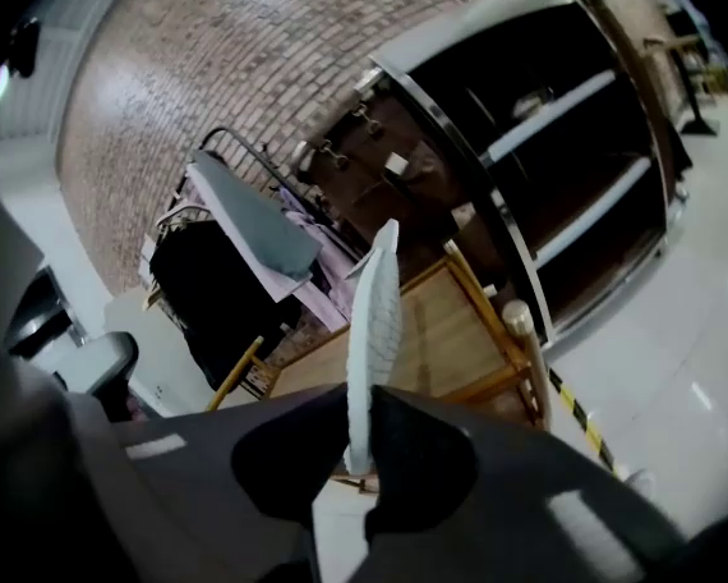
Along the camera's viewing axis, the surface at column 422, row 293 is 37.2 centimeters out.
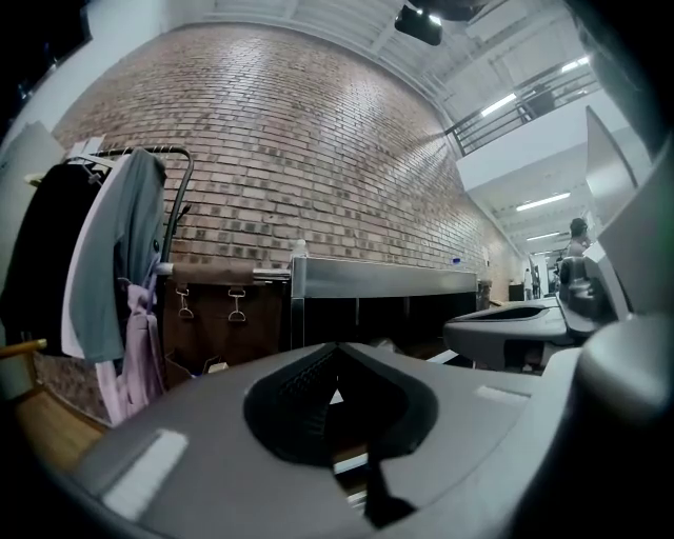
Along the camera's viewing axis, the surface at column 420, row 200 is 135.0 centimeters out.
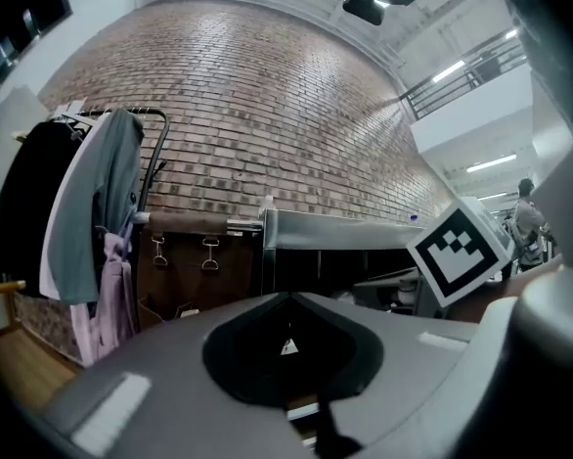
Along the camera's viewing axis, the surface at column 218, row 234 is 26.0 centimeters out.
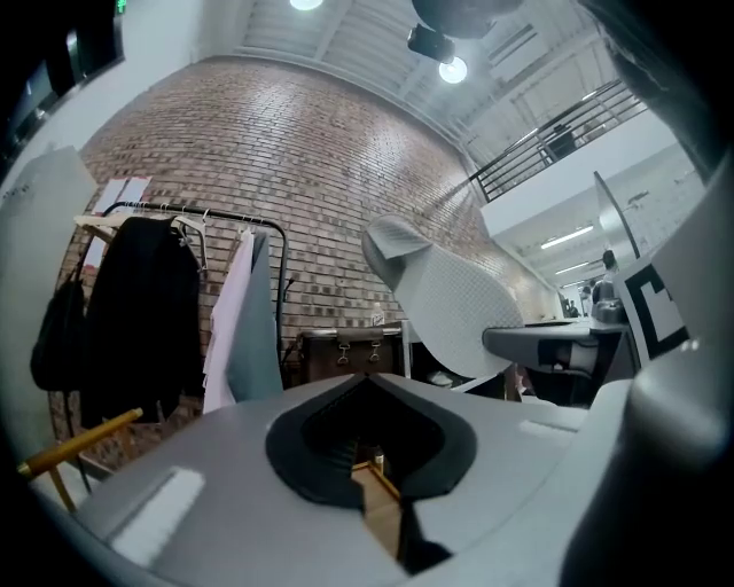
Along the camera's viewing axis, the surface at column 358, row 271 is 111.3 centimeters out.
